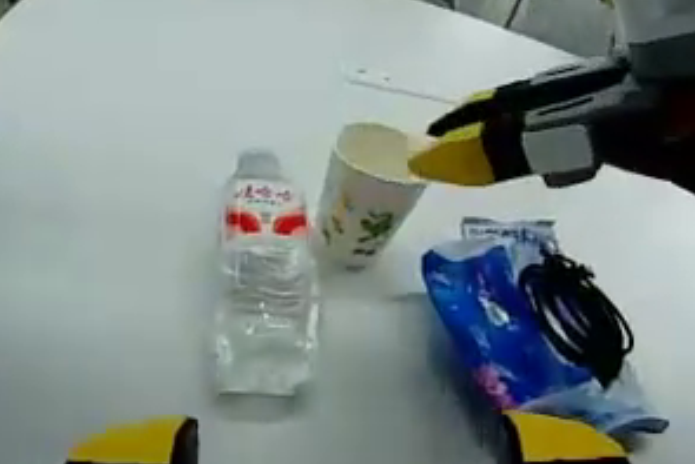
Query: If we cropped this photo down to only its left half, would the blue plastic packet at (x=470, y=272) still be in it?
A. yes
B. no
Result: B. no
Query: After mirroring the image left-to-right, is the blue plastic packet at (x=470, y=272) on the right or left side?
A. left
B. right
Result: A. left
